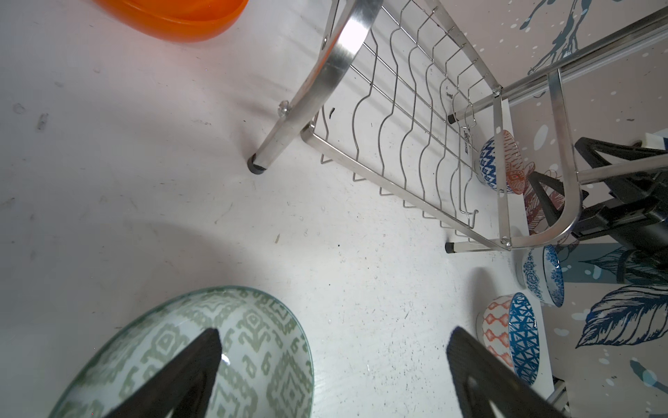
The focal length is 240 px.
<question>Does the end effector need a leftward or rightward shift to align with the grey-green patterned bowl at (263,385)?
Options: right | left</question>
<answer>left</answer>
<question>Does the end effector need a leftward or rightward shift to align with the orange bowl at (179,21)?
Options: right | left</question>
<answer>left</answer>
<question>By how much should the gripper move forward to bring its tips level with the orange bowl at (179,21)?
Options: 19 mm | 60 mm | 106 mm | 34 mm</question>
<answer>106 mm</answer>
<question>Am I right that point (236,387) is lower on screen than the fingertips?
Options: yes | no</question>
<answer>yes</answer>
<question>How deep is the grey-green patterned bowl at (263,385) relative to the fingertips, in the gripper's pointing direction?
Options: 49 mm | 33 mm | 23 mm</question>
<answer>33 mm</answer>
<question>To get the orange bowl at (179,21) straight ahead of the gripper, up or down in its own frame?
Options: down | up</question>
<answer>up</answer>
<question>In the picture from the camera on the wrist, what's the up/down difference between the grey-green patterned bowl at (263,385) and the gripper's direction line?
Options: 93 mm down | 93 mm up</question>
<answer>93 mm down</answer>
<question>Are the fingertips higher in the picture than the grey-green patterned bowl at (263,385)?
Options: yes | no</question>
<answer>yes</answer>
